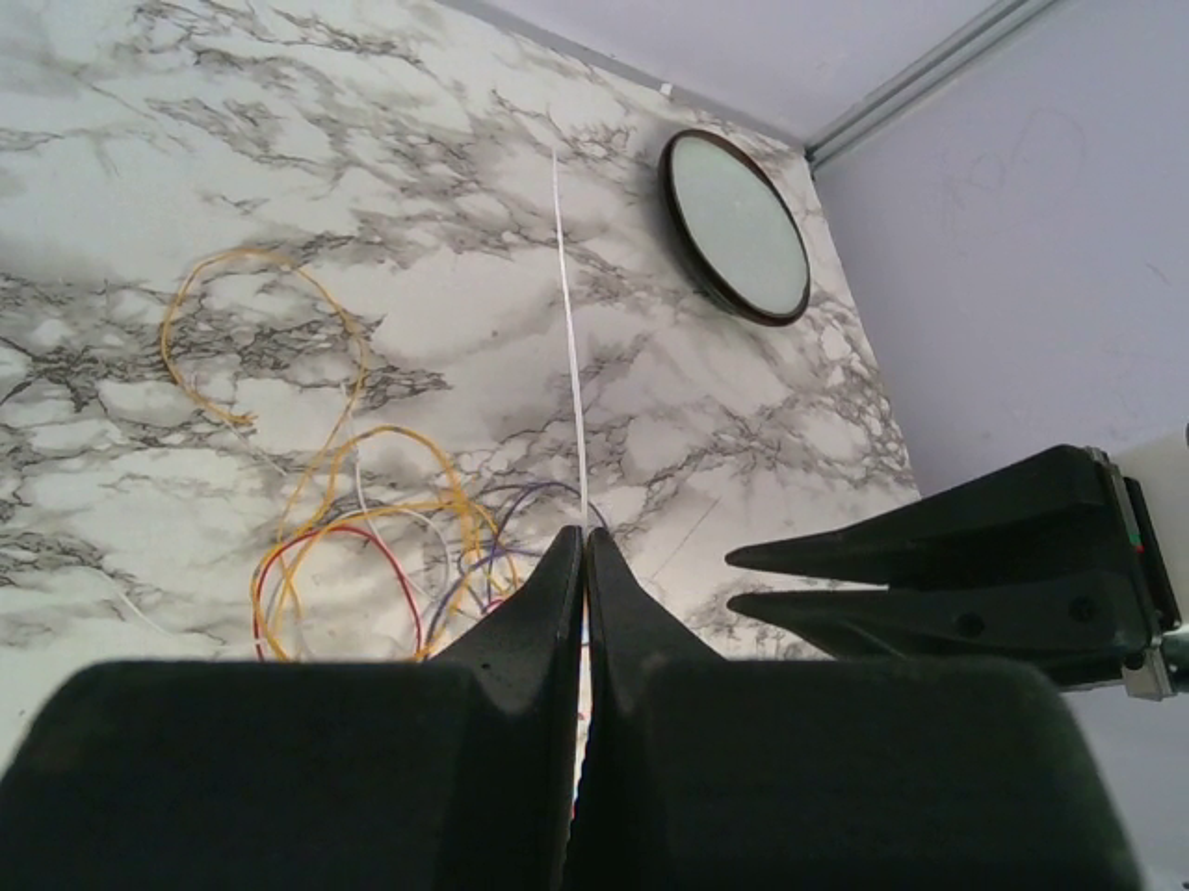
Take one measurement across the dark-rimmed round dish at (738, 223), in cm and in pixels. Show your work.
Real size ≈ 20.2 cm
Edges: (685, 131), (783, 325)
Size in pixels = √((783 - 685)² + (325 - 131)²) = 217 px
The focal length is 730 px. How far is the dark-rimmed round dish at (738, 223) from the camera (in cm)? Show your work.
Distance from the camera = focal length · real size / size in pixels = 730 · 20.2 / 217 = 68.0 cm
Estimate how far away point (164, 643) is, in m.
0.312
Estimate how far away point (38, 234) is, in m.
0.330
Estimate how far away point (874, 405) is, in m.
0.786
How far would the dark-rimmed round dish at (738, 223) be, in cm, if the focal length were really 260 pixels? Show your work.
Distance from the camera = focal length · real size / size in pixels = 260 · 20.2 / 217 = 24.2 cm
